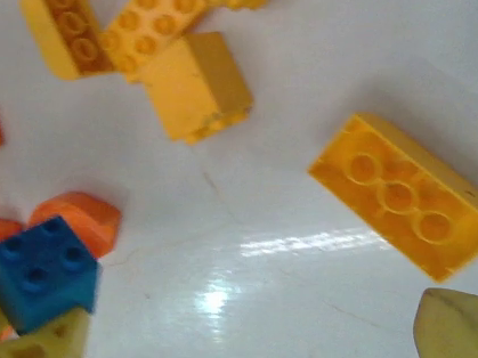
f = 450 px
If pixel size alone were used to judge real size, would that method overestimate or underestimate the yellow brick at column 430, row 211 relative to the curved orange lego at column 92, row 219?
overestimate
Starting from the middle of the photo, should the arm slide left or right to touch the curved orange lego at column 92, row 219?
left
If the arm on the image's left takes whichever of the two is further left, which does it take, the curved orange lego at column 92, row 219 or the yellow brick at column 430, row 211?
the curved orange lego
